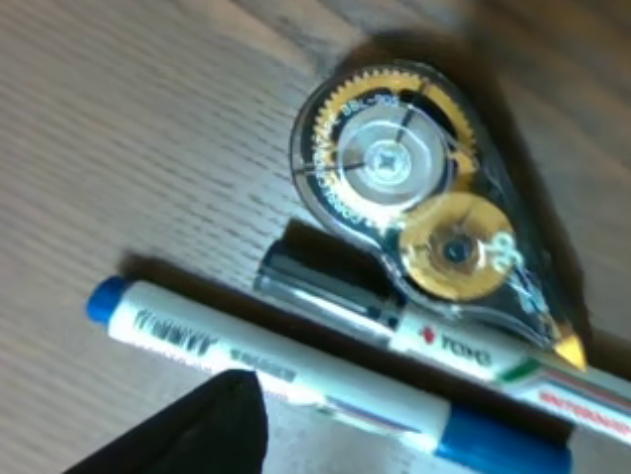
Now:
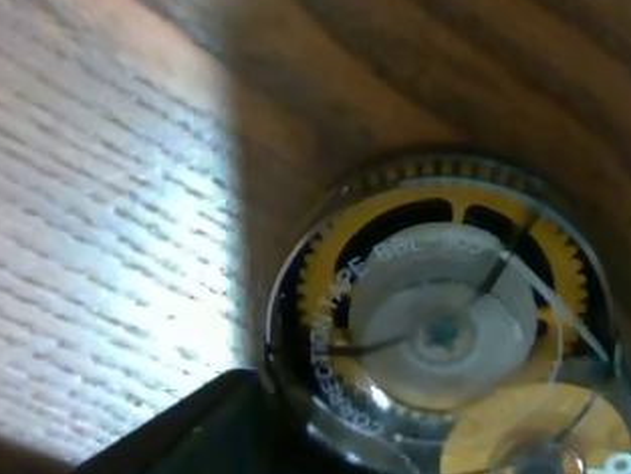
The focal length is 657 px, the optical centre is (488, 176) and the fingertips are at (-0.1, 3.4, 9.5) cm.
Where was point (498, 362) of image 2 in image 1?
[423, 178]
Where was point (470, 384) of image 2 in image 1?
[408, 192]
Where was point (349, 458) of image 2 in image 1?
[349, 251]
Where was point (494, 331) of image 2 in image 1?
[418, 159]
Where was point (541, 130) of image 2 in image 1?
[439, 45]
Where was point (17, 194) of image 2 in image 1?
[162, 108]
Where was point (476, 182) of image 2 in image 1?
[403, 74]
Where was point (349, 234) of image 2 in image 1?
[339, 108]
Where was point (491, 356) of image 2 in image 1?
[418, 175]
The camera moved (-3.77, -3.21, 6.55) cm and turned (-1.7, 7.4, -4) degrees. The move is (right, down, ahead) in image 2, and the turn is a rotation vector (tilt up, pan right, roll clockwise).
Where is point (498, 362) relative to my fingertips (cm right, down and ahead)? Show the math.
In image 1: (423, 178)
Lens distortion: small
With the camera's turn undone = (423, 178) rotated by (1.7, -7.4, 4) degrees = (336, 151)
Disparity in y = 151 − 362 = -211 px
Pixels from centre = 151 − 176 = -25 px
Depth = (focal length × move down − pixels from centre × move ahead) / disparity = (657 × (-3.21) − (-25) × 6.55) / (-211) = (-2108.97 − (-163.75)) / (-211) = -1945.22 / (-211) = 9.2 cm
Right of the camera = (x − centre x) × depth / focal length = (498 − 488) × 9.2 / 657 = 0.1 cm
Down from the camera = (y − centre y) × depth / focal length = (362 − 176) × 9.2 / 657 = 2.6 cm
Offset = (right, down, depth) − fingertips = (0.1, 2.6, 9.2) − (-0.1, 3.4, 9.5) = (0.2, -0.8, -0.3) cm
Between the fingers? yes
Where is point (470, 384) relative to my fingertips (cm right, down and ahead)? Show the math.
In image 1: (408, 192)
Lens distortion: small
With the camera's turn undone = (408, 192) rotated by (1.7, -7.4, 4) degrees = (320, 164)
Disparity in y = 164 − 384 = -220 px
Pixels from centre = 164 − 176 = -12 px
Depth = (focal length × move down − pixels from centre × move ahead) / disparity = (657 × (-3.21) − (-12) × 6.55) / (-220) = (-2108.97 − (-78.6)) / (-220) = -2030.37 / (-220) = 9.2 cm
Right of the camera = (x − centre x) × depth / focal length = (470 − 488) × 9.2 / 657 = -0.3 cm
Down from the camera = (y − centre y) × depth / focal length = (384 − 176) × 9.2 / 657 = 2.9 cm
Offset = (right, down, depth) − fingertips = (-0.3, 2.9, 9.2) − (-0.1, 3.4, 9.5) = (-0.2, -0.5, -0.3) cm
Between the fingers? yes
